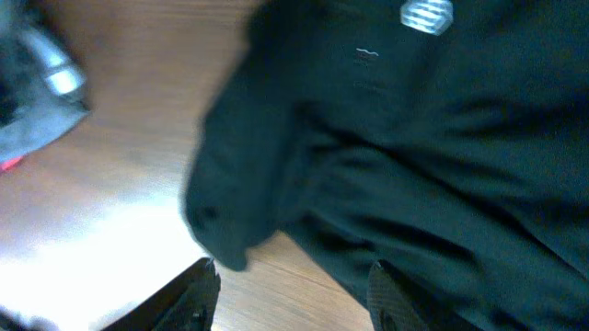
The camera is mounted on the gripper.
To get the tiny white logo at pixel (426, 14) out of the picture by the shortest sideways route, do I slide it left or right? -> Right
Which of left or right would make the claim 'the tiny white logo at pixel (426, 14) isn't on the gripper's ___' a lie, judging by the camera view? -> Right
